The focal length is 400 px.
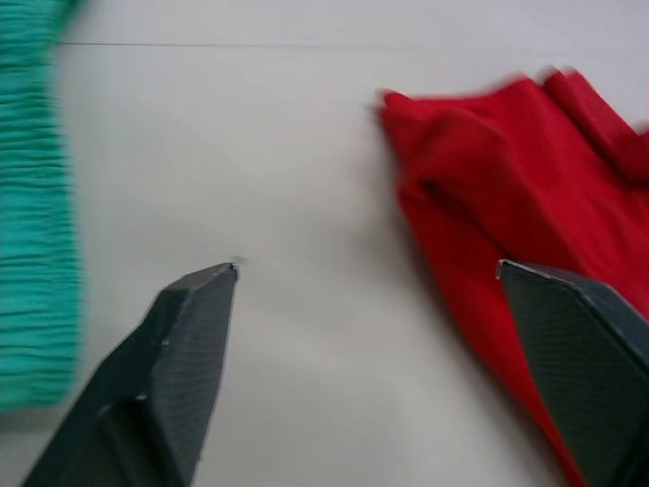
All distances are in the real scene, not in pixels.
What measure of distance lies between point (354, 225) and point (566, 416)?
0.104 meters

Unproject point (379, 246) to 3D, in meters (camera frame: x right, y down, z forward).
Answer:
(0.022, 0.001, 0.160)

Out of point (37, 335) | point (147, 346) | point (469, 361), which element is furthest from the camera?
point (469, 361)

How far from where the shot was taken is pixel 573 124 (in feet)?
0.845

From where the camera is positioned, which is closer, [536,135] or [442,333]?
[442,333]

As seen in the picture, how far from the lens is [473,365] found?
0.144 meters

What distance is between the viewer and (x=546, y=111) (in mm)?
245

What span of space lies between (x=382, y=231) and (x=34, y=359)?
0.121m

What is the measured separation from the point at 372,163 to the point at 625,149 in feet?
0.585

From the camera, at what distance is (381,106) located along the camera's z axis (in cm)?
21.4

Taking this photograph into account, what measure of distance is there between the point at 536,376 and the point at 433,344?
0.064 metres

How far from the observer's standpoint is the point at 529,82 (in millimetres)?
251

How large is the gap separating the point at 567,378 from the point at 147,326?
73mm

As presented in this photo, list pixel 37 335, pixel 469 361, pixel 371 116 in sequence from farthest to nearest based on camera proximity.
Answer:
pixel 371 116, pixel 469 361, pixel 37 335

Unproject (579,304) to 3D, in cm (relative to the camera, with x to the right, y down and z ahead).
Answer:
(4.3, 1.1, 6.7)

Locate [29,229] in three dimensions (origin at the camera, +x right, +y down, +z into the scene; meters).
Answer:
(-0.081, -0.004, 0.108)

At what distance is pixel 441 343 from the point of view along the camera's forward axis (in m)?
0.145

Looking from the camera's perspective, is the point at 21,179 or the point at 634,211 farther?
the point at 634,211

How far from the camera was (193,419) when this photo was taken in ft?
0.222

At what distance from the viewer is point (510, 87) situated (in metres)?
0.252

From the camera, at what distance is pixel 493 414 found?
13.5cm

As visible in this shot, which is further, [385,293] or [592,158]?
[592,158]

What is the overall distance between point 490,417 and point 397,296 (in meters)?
0.051
